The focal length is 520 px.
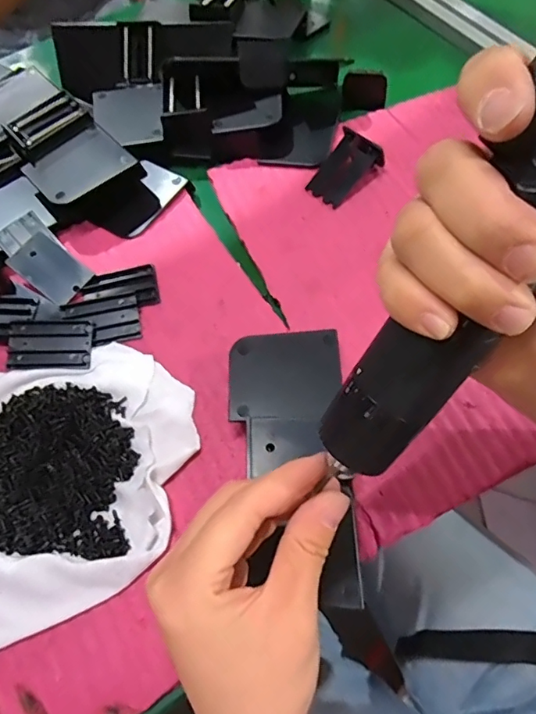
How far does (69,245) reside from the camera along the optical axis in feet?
1.346

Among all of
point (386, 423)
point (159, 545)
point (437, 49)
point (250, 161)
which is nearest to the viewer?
point (386, 423)

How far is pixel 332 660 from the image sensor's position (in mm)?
498

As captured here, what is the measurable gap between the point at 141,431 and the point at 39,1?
32.47 inches

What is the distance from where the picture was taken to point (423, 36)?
1.766 ft

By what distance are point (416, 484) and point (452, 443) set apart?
0.035m

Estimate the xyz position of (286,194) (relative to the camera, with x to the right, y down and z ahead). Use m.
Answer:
(0.015, -0.133, 0.426)

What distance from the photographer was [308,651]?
203 millimetres

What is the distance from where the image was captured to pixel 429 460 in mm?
319

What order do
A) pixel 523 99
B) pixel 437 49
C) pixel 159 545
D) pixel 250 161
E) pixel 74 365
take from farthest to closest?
pixel 437 49 → pixel 250 161 → pixel 74 365 → pixel 159 545 → pixel 523 99

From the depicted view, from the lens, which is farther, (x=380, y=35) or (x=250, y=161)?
(x=380, y=35)

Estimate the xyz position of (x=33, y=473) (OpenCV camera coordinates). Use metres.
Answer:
(-0.141, 0.070, 0.313)

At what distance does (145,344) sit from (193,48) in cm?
28.6

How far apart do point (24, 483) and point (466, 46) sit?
1.829 feet

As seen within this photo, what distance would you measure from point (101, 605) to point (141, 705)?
5.4 cm

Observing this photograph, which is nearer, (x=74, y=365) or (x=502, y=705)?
(x=74, y=365)

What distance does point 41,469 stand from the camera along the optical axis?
0.315 metres

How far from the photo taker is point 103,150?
0.402 m

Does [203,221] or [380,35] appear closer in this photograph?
[203,221]

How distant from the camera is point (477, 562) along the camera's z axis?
20.17 inches

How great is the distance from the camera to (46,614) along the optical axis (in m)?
0.286

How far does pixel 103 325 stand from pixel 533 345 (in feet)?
0.911

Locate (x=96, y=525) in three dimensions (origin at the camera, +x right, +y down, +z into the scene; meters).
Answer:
(-0.101, 0.099, 0.306)
